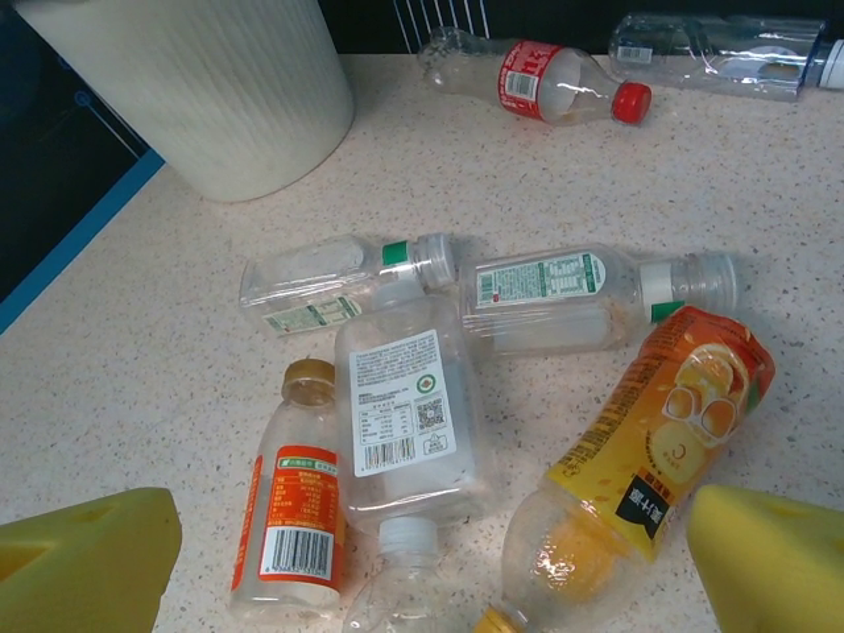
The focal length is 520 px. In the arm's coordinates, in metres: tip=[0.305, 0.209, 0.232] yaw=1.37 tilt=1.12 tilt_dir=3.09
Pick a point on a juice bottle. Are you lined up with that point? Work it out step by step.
Juice bottle: pixel (582, 540)
Where the gripper would land if lowered vertically: (545, 625)
Gap right in the image ≈ 0.022 m
Gap up in the image ≈ 0.032 m
Image right, in the arm's axes = (cos(yaw), sin(yaw)) = (cos(1.37), sin(1.37)) = (0.199, 0.980)
Image up, in the arm's axes = (-sin(yaw), cos(yaw)) = (-0.980, 0.199)
Move = gap right · image right + gap up · image up = 0.022 · (0.199, 0.980) + 0.032 · (-0.980, 0.199) = (-0.027, 0.028) m
Goal = tip + move = (0.305, 0.209) + (-0.027, 0.028) = (0.278, 0.237) m
Distance to move = √((-0.027)² + 0.028²) = 0.039 m
Lined up (within 0.02 m)? 0.039 ≥ 0.02, so no
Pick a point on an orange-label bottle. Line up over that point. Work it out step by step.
Orange-label bottle: pixel (702, 372)
Where the gripper would land if lowered vertically: (545, 625)
Gap right in the image ≈ 0.092 m
Gap up in the image ≈ 0.102 m
Image right, in the arm's axes = (cos(yaw), sin(yaw)) = (cos(1.37), sin(1.37)) = (0.199, 0.980)
Image up, in the arm's axes = (-sin(yaw), cos(yaw)) = (-0.980, 0.199)
Move = gap right · image right + gap up · image up = 0.092 · (0.199, 0.980) + 0.102 · (-0.980, 0.199) = (-0.082, 0.110) m
Goal = tip + move = (0.305, 0.209) + (-0.082, 0.110) = (0.223, 0.319) m
Distance to move = √((-0.082)² + 0.110²) = 0.137 m
Lined up already (within 0.02 m)? 0.137 ≥ 0.02, so no
